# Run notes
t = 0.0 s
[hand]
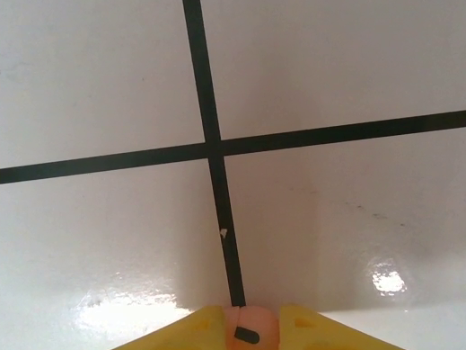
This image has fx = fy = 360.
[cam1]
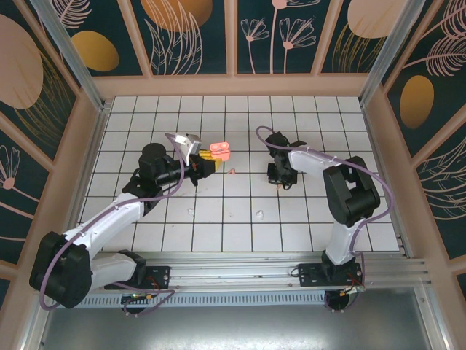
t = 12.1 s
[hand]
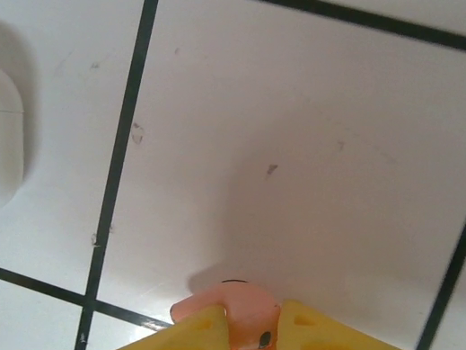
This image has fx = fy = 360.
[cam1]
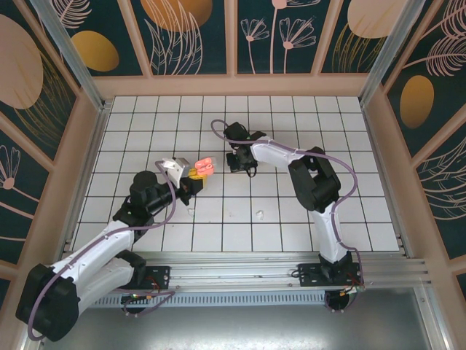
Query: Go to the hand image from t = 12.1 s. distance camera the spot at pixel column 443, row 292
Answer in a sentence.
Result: The distance between the lens and the spot at pixel column 443, row 292 is 94 millimeters.
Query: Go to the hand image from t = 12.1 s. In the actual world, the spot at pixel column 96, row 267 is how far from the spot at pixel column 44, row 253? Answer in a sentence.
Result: A string stretched from the spot at pixel column 96, row 267 to the spot at pixel column 44, row 253 would measure 18 millimeters.
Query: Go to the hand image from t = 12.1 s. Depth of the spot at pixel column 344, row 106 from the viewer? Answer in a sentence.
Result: Relative to the camera, the spot at pixel column 344, row 106 sits at a depth of 94 millimeters.
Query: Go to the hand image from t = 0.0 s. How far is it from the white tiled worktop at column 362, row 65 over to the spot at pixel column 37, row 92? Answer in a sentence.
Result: Taking depth into account, the white tiled worktop at column 362, row 65 and the spot at pixel column 37, row 92 are 77 millimeters apart.
